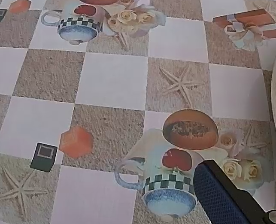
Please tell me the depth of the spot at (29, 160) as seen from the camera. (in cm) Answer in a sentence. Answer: From the lens, the spot at (29, 160) is about 22.0 centimeters away.
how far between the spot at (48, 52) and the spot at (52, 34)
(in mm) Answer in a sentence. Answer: The distance from the spot at (48, 52) to the spot at (52, 34) is 27 millimeters.
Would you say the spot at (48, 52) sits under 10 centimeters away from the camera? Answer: no
